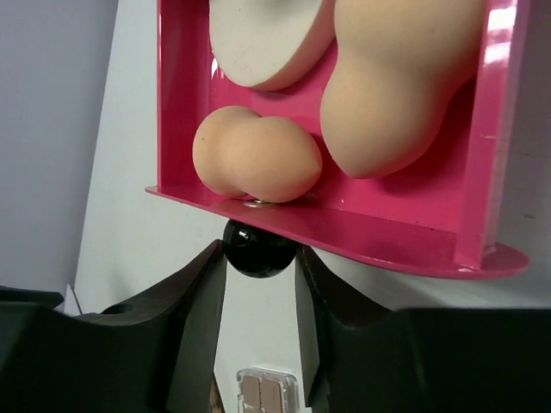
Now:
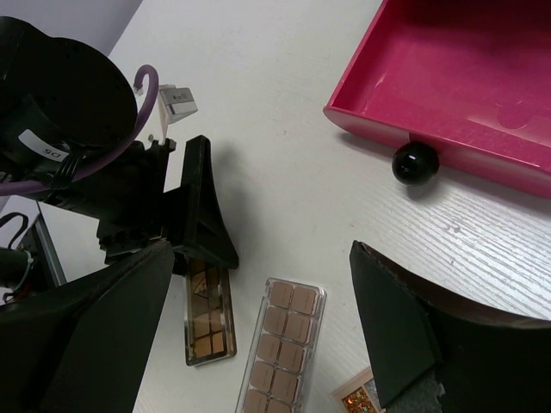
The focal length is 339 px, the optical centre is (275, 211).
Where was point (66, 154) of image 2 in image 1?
moved
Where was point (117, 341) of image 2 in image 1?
on the gripper
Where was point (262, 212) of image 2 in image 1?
hidden
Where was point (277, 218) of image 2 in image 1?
[235, 293]
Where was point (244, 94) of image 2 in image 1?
hidden
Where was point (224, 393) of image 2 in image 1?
out of view
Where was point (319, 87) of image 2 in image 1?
hidden
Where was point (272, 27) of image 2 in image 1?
hidden
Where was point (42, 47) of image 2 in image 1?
moved
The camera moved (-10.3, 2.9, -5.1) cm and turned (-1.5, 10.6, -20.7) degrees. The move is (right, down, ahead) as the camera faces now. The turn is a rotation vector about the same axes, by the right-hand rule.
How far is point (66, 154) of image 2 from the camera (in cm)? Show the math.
Same point in image 1: it moved, so can't triangulate
Estimated depth ≈ 17.4 cm
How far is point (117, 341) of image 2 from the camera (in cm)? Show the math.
Same point in image 1: it moves with the camera, so can't triangulate
Estimated depth ≈ 9.8 cm
